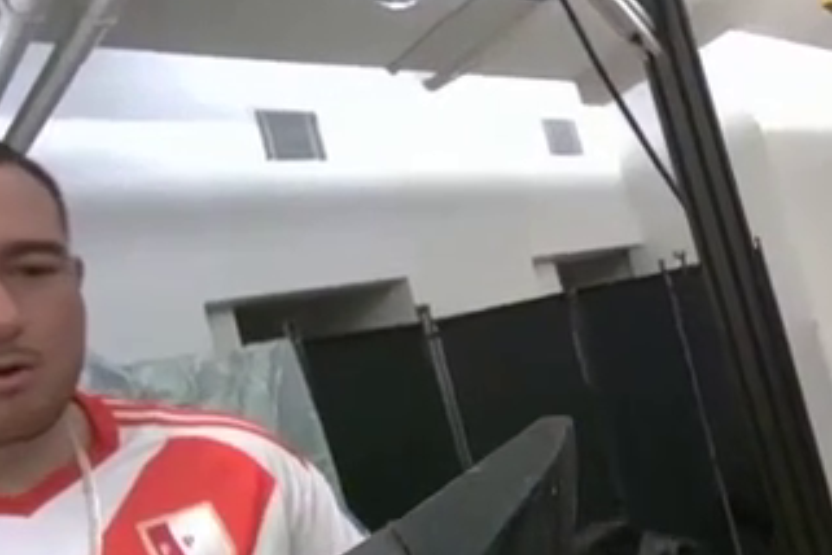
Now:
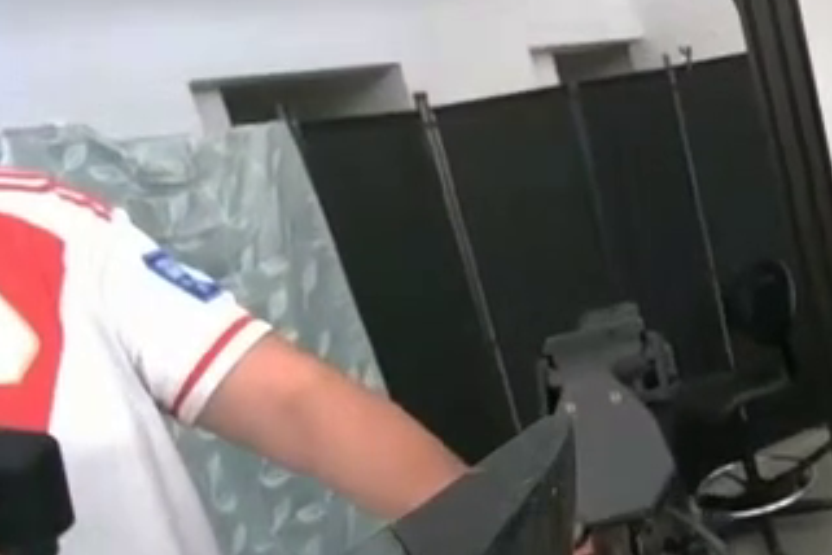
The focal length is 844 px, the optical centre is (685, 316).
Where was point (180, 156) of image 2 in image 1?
[183, 378]
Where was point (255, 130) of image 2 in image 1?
[259, 349]
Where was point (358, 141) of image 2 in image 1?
[360, 355]
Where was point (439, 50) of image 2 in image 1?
[445, 263]
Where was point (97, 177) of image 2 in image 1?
hidden
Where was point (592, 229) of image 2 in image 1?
[592, 432]
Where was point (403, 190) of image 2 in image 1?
[403, 401]
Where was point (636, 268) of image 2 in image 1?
[638, 469]
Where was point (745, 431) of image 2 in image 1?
out of view
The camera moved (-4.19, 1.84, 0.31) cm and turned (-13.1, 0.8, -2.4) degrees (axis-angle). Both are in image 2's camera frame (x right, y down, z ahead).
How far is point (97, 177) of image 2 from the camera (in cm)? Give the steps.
In image 1: hidden, so can't triangulate
Estimated depth: about 190.7 cm
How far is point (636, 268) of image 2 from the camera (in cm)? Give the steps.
In image 1: (638, 469)
Lens distortion: small
Without the rotation = (638, 469) rotated by (13.1, -0.8, 2.4) degrees = (625, 272)
Shift in x = 625 - 636 = -11 px
Pixels from centre = 625 - 685 = -60 px
Depth = (focal length * move right - pixels from centre * move ahead) / shift = (844 * (-4.19) - (-60) * 0.31) / (-11) = (-3536.36 - (-18.6)) / (-11) = -3517.76 / (-11) = 319.8 cm
